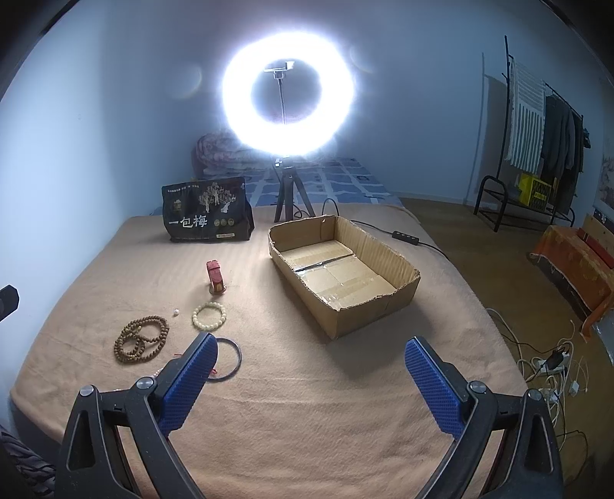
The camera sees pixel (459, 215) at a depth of 161.9 cm.
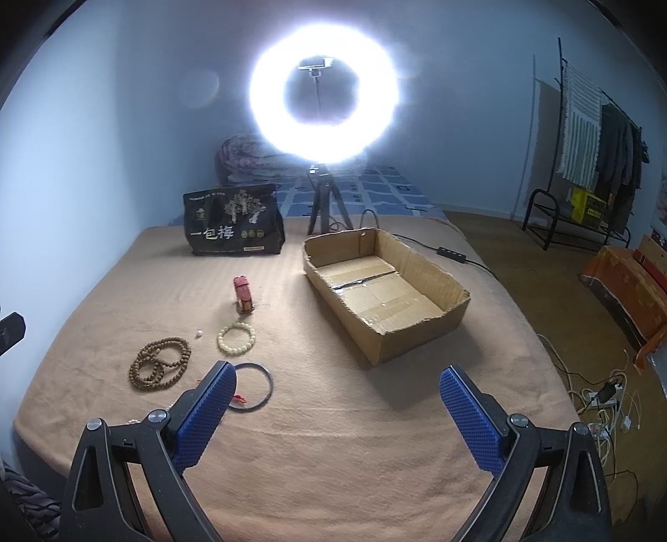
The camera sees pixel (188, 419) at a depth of 6.5 cm.
